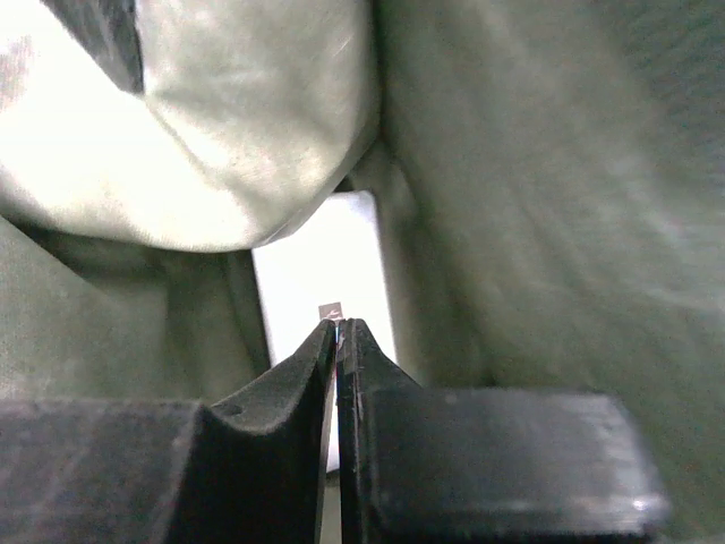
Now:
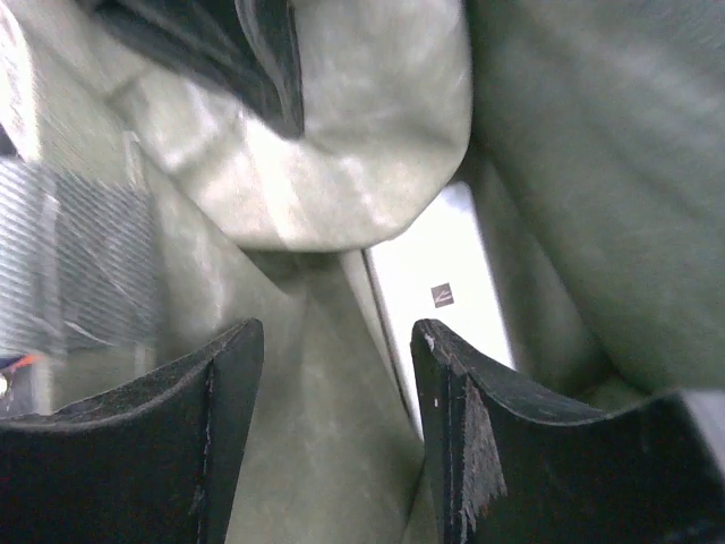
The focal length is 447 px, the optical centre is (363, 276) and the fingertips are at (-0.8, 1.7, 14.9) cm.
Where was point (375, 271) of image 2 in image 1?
[258, 278]
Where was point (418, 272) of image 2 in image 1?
[307, 285]
